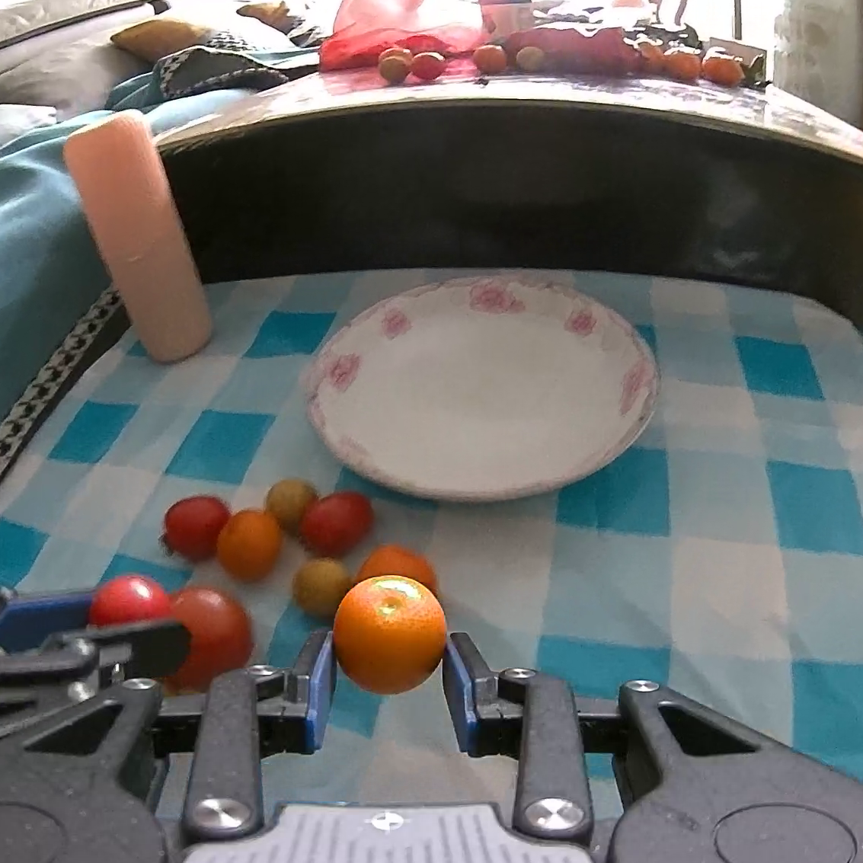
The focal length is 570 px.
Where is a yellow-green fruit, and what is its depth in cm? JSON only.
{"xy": [321, 581], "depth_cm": 23.0}
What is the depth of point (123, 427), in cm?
35.0
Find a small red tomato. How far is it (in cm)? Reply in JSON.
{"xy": [194, 522], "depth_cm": 25.9}
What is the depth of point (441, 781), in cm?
19.0
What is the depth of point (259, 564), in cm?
24.6
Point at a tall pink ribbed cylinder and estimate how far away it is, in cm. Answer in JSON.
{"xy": [114, 161], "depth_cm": 26.7}
